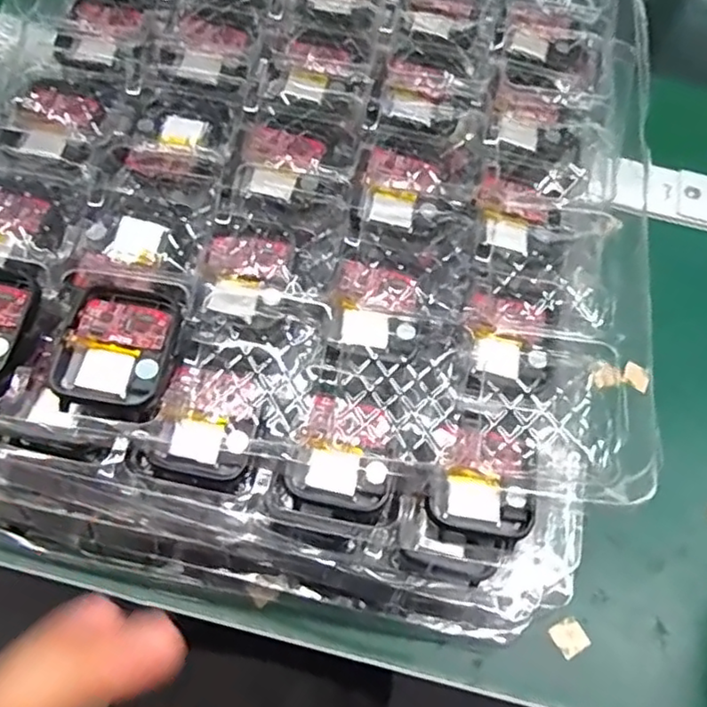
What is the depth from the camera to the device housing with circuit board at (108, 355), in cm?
21.8
